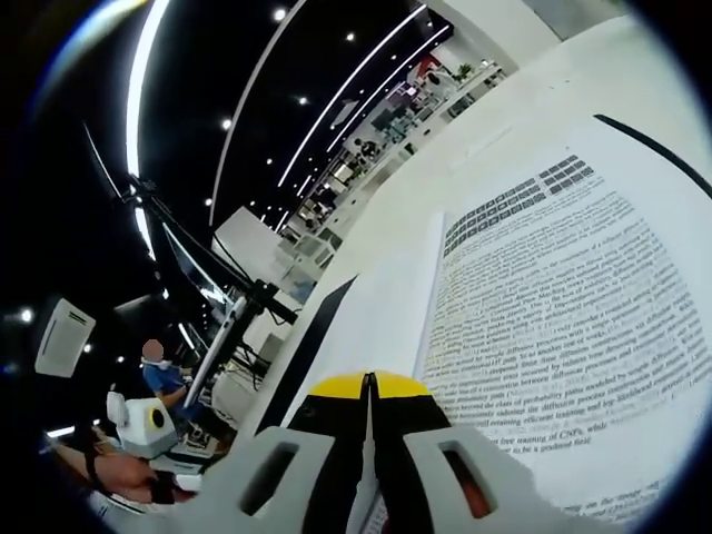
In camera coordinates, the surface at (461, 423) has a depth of 8cm.
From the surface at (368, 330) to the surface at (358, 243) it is 37cm.
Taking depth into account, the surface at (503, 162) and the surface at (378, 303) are 22cm apart.
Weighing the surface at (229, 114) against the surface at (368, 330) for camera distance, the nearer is the surface at (368, 330).
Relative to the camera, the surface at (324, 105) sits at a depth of 402cm.
